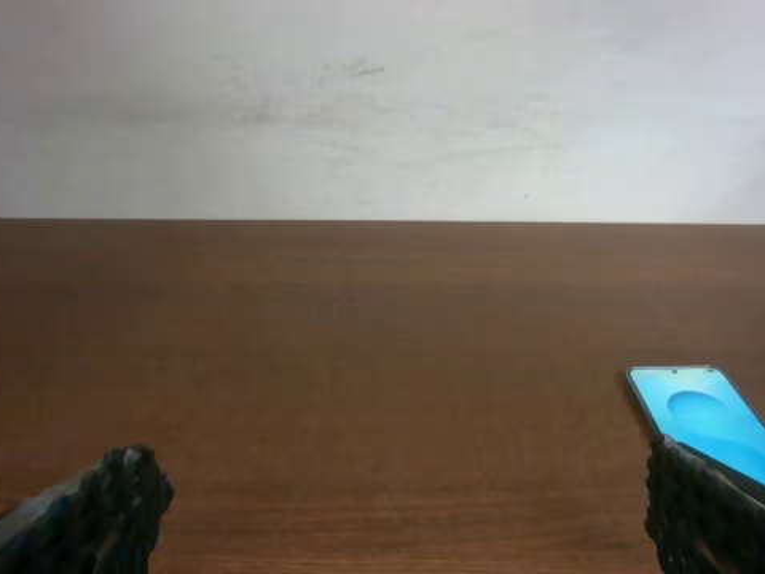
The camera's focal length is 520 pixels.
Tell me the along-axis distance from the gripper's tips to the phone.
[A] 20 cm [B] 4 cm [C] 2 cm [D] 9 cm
A

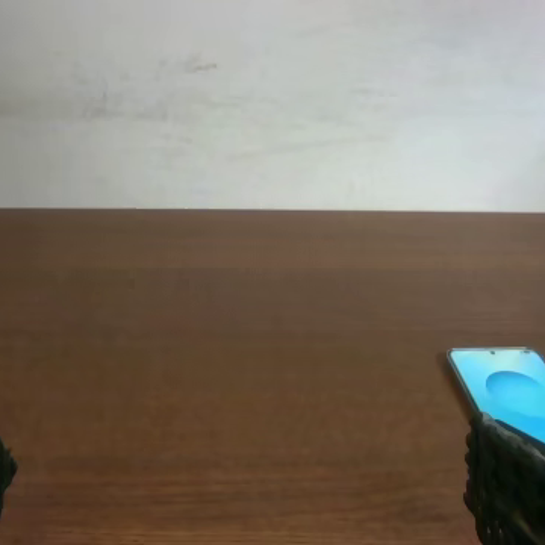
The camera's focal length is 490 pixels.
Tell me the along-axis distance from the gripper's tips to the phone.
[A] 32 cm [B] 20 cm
B

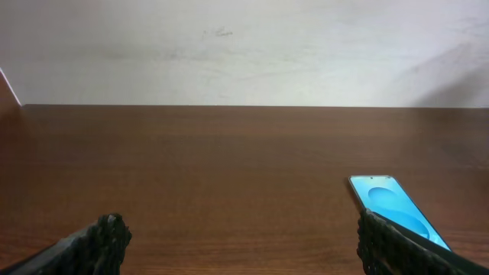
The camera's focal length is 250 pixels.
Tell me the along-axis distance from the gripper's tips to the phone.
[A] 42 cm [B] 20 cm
B

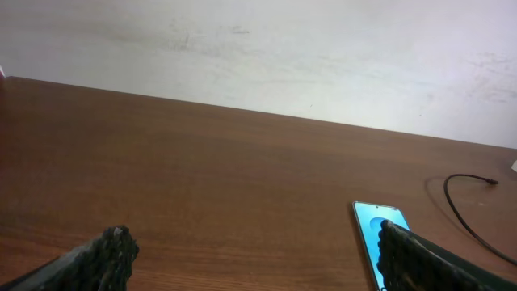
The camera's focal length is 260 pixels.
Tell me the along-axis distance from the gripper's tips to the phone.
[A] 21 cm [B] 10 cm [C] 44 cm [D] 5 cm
A

